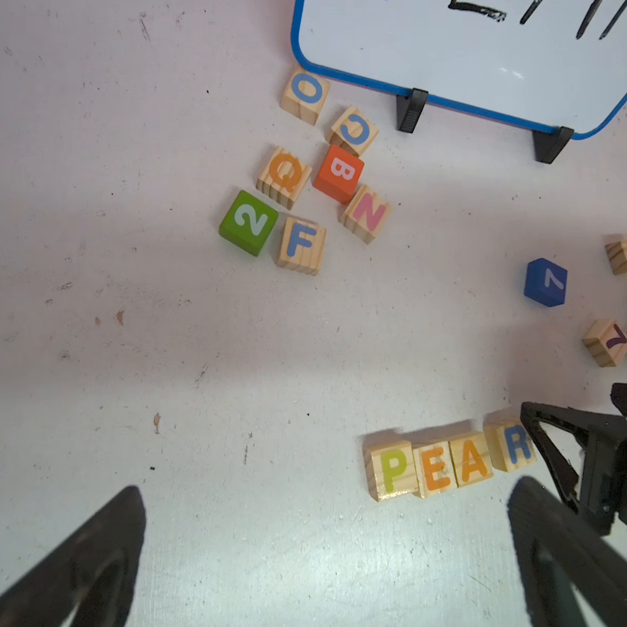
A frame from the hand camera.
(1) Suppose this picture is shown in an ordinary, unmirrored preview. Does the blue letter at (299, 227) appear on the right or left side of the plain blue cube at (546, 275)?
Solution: left
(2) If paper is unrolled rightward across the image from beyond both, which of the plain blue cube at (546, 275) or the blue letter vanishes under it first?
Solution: the blue letter
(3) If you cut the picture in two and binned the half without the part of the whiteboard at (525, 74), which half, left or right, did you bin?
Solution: left
